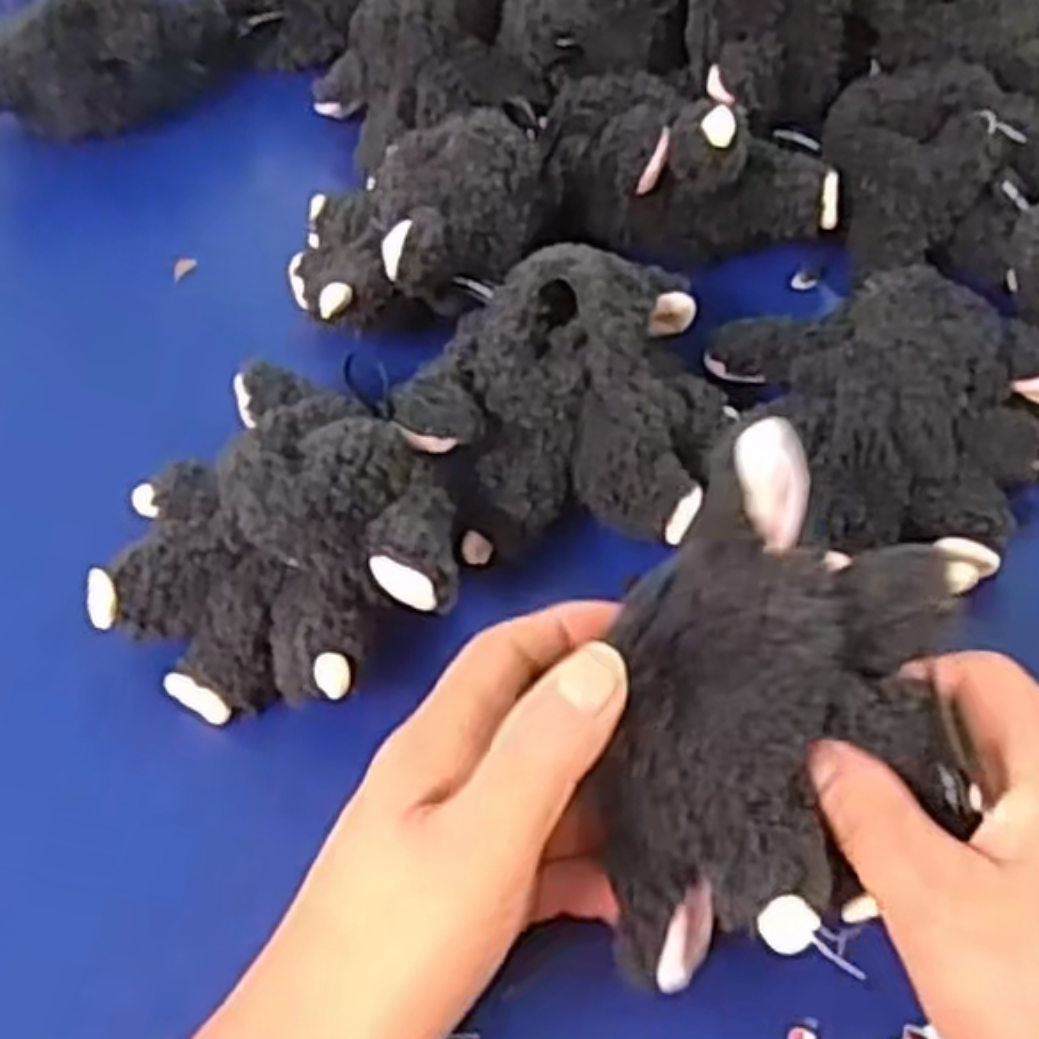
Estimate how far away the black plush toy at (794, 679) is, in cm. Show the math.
Edges: (780, 416), (780, 953)
Real span ≈ 14.3 cm
Apparent span = 953 - 416 = 537 px
Focal length ≈ 1230 px
Depth = focal length × real span / apparent span = 1230 × 14.3 / 537 = 32.8 cm
